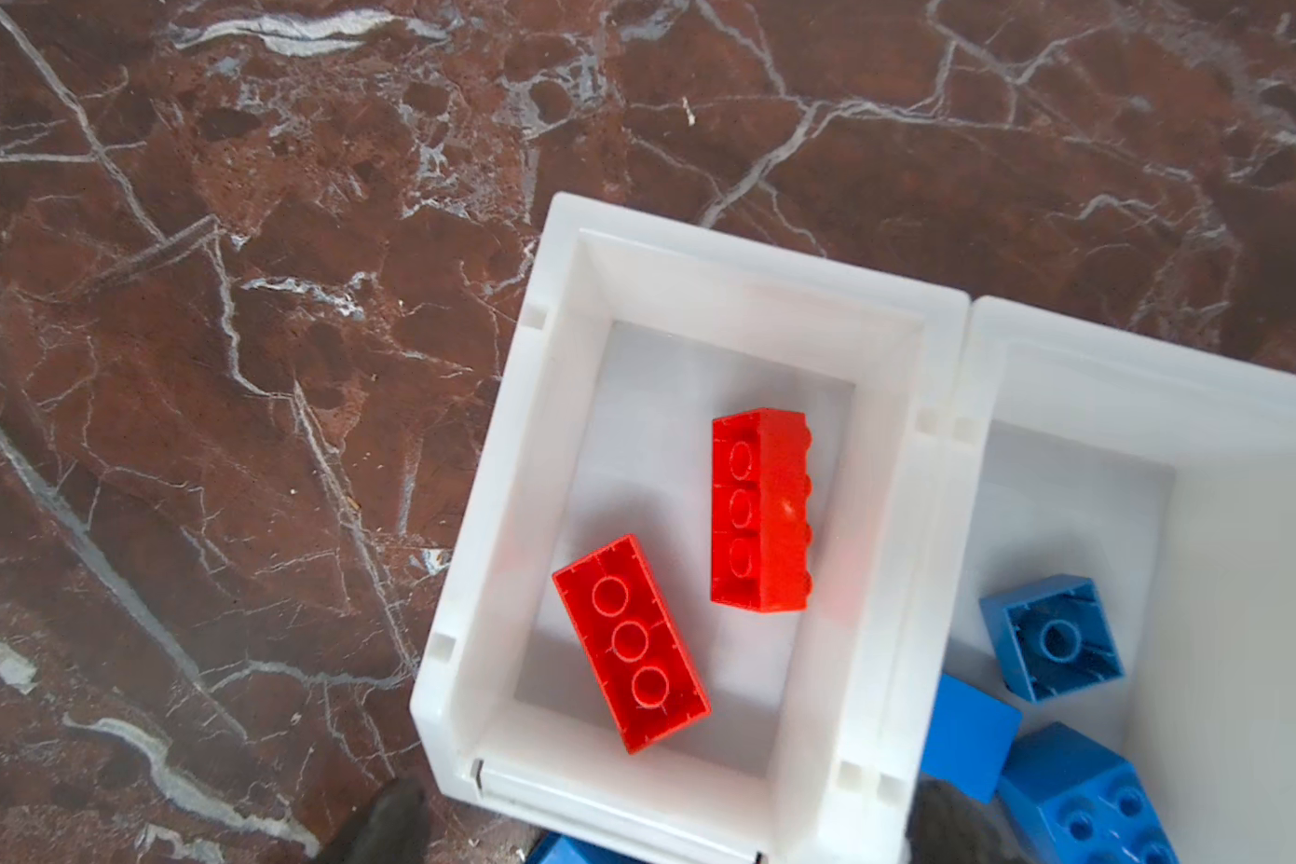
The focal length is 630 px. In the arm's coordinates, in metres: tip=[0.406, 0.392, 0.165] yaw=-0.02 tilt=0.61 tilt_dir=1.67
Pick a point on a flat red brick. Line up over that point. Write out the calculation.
Flat red brick: at (630, 645)
Where the gripper would land: (684, 658)
Error right in the image: about -0.019 m
Error up in the image: about 0.004 m
Image right, in the arm's axes = (cos(yaw), sin(yaw)) = (cos(-0.02), sin(-0.02)) = (1.000, -0.020)
Image up, in the arm's axes = (-sin(yaw), cos(yaw)) = (0.020, 1.000)
Move = error right * image right + error up * image up = -0.019 * (1.000, -0.020) + 0.004 * (0.020, 1.000) = (-0.019, 0.004) m
Target = tip + move = (0.406, 0.392) + (-0.019, 0.004) = (0.387, 0.396) m
Length of the move = sqrt((-0.019)^2 + 0.004^2) = 0.019 m
Lined up already (within 0.02 m)? 0.019 < 0.02, so yes
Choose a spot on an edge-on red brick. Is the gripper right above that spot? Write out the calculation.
Edge-on red brick: at (760, 510)
Where the gripper would land: (684, 658)
Error right in the image: about 0.026 m
Error up in the image: about 0.047 m
Image right, in the arm's axes = (cos(yaw), sin(yaw)) = (cos(-0.02), sin(-0.02)) = (1.000, -0.020)
Image up, in the arm's axes = (-sin(yaw), cos(yaw)) = (0.020, 1.000)
Move = error right * image right + error up * image up = 0.026 * (1.000, -0.020) + 0.047 * (0.020, 1.000) = (0.027, 0.046) m
Target = tip + move = (0.406, 0.392) + (0.027, 0.046) = (0.433, 0.438) m
Length of the move = sqrt(0.027^2 + 0.046^2) = 0.053 m
Lined up (within 0.02 m)? 0.053 >= 0.02, so no
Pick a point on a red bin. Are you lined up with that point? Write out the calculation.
Red bin: at (495, 563)
Where the gripper would land: (684, 658)
Error right in the image: about -0.052 m
Error up in the image: about 0.032 m
Image right, in the arm's axes = (cos(yaw), sin(yaw)) = (cos(-0.02), sin(-0.02)) = (1.000, -0.020)
Image up, in the arm's axes = (-sin(yaw), cos(yaw)) = (0.020, 1.000)
Move = error right * image right + error up * image up = -0.052 * (1.000, -0.020) + 0.032 * (0.020, 1.000) = (-0.051, 0.033) m
Target = tip + move = (0.406, 0.392) + (-0.051, 0.033) = (0.355, 0.425) m
Length of the move = sqrt((-0.051)^2 + 0.033^2) = 0.061 m
Lined up (within 0.02 m)? 0.061 >= 0.02, so no
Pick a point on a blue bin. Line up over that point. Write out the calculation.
Blue bin: at (1289, 659)
Where the gripper would land: (684, 658)
Error right in the image: about 0.169 m
Error up in the image: about 0.006 m
Image right, in the arm's axes = (cos(yaw), sin(yaw)) = (cos(-0.02), sin(-0.02)) = (1.000, -0.020)
Image up, in the arm's axes = (-sin(yaw), cos(yaw)) = (0.020, 1.000)
Move = error right * image right + error up * image up = 0.169 * (1.000, -0.020) + 0.006 * (0.020, 1.000) = (0.169, 0.003) m
Target = tip + move = (0.406, 0.392) + (0.169, 0.003) = (0.575, 0.395) m
Length of the move = sqrt(0.169^2 + 0.003^2) = 0.169 m
Lined up already (within 0.02 m)? 0.169 >= 0.02, so no
